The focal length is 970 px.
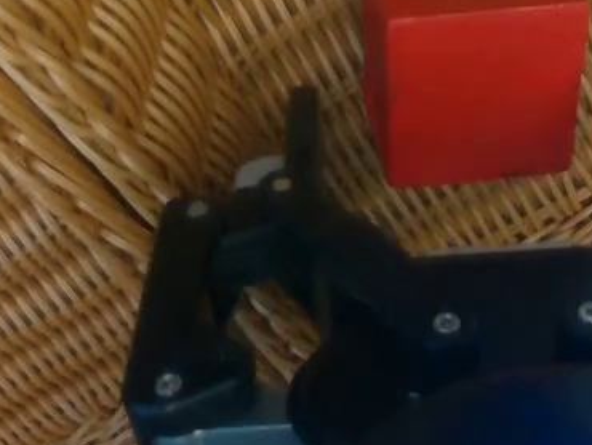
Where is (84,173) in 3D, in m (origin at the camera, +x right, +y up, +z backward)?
(-0.054, 0.012, -0.253)

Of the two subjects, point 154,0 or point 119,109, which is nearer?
point 119,109

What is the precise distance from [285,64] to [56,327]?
5.24 inches

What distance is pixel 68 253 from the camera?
340 millimetres

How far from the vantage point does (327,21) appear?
29.5 centimetres

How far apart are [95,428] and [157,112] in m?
0.17

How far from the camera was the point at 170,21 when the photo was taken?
282 millimetres

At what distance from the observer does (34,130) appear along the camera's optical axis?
0.801 ft

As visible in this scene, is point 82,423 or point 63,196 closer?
point 63,196

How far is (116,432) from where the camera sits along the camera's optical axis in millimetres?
383

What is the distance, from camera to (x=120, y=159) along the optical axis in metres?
0.25

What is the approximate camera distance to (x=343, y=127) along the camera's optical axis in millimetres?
314

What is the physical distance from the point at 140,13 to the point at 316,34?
0.06 meters

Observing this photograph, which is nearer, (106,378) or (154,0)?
(154,0)

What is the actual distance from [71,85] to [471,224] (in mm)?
155

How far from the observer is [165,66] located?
27.5cm

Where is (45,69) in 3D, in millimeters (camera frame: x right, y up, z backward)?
(-60, 36, -238)
